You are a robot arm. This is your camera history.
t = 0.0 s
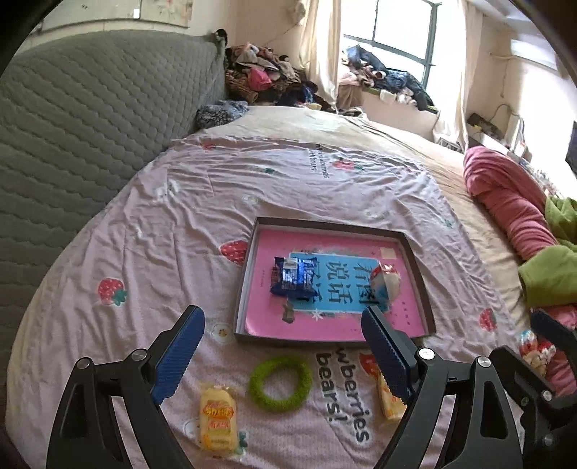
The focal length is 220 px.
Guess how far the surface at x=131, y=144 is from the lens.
about 0.565 metres

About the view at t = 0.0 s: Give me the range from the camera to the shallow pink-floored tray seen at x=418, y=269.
about 0.355 metres

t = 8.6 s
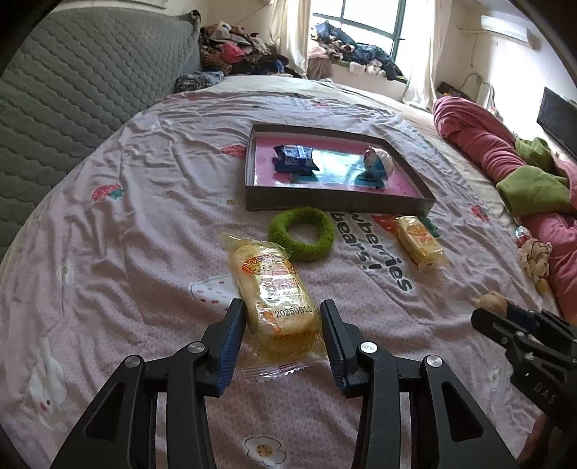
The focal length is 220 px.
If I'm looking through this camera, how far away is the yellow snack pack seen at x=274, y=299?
about 0.114 metres

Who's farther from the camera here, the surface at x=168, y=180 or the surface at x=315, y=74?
the surface at x=315, y=74

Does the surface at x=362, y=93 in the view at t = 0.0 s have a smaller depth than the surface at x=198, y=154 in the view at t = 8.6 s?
no

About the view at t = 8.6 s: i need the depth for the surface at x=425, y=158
about 0.477 metres

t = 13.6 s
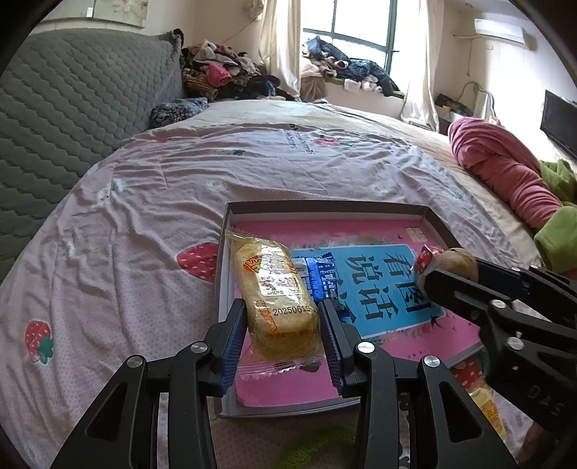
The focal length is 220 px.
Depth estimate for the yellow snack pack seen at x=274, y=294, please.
about 0.117 metres

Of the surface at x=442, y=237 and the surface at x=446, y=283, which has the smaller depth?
the surface at x=446, y=283

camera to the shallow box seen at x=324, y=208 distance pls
about 0.286 metres

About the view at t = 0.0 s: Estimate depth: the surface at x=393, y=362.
about 0.074 metres

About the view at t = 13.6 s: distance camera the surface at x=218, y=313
about 0.168 metres

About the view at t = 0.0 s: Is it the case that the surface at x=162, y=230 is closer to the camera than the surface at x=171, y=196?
yes

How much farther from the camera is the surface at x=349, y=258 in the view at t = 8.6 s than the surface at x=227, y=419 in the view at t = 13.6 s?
0.112 metres

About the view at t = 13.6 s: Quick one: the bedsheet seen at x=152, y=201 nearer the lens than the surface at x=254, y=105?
yes

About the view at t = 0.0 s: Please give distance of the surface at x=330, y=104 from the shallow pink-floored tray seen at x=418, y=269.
about 2.044 metres

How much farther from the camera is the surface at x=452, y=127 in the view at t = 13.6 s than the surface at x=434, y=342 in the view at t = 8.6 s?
0.486 metres

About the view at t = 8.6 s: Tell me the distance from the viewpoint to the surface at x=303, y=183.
about 0.328 metres

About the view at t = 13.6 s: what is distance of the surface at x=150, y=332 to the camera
about 0.167 metres

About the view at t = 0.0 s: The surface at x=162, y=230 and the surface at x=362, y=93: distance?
about 2.617 metres

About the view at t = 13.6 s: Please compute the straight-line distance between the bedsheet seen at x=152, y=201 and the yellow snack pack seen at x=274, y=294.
about 0.290 metres

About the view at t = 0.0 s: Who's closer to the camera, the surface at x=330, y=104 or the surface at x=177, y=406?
the surface at x=177, y=406

